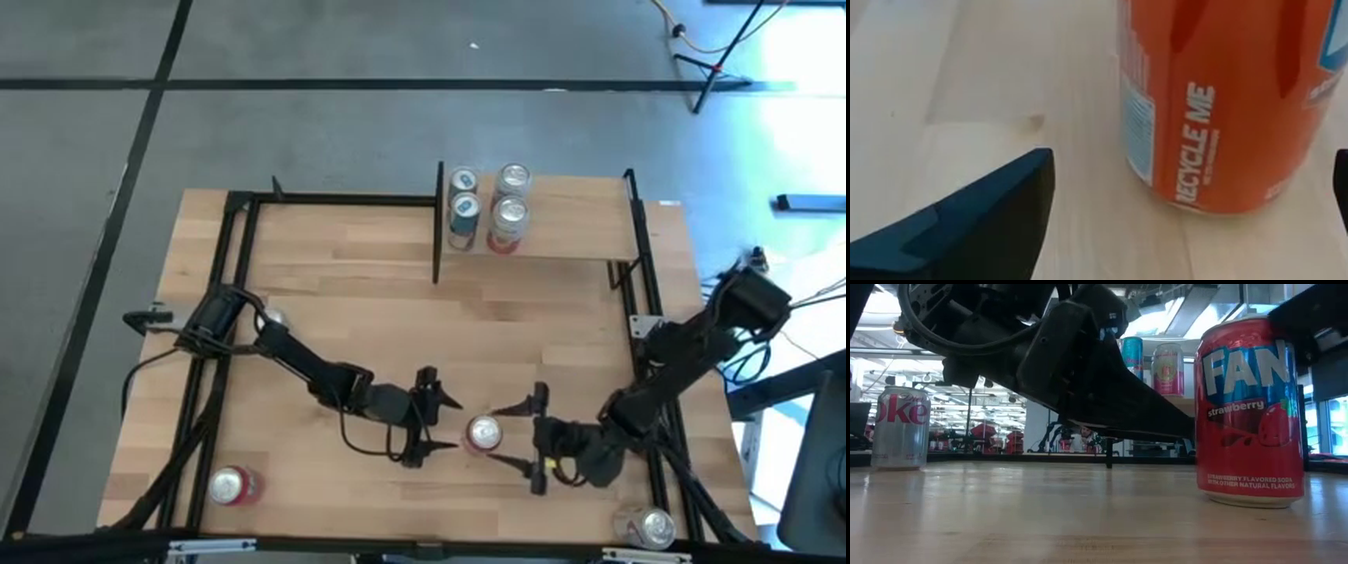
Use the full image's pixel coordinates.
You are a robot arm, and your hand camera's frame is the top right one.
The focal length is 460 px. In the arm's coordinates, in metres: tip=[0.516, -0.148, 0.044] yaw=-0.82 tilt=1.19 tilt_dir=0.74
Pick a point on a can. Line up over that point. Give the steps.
Can: pixel (1258, 14)
Spot straight below the gripper: (1177, 262)
Offset right in the image: about 0.010 m
Offset up in the image: about 0.008 m
Image right, in the arm's axes = (cos(yaw), sin(yaw)) = (cos(-0.82), sin(-0.82)) = (0.682, -0.731)
Image up, in the arm's axes = (-sin(yaw), cos(yaw)) = (0.731, 0.682)
Move = offset right * image right + offset up * image up = 0.010 * (0.682, -0.731) + 0.008 * (0.731, 0.682) = (0.013, -0.002) m
Target = tip + move = (0.516, -0.148) + (0.013, -0.002) = (0.529, -0.150) m
Distance to move = sqrt(0.013^2 + (-0.002)^2) = 0.013 m
Lined up before the move (within 0.02 m)? 0.013 < 0.02, so yes
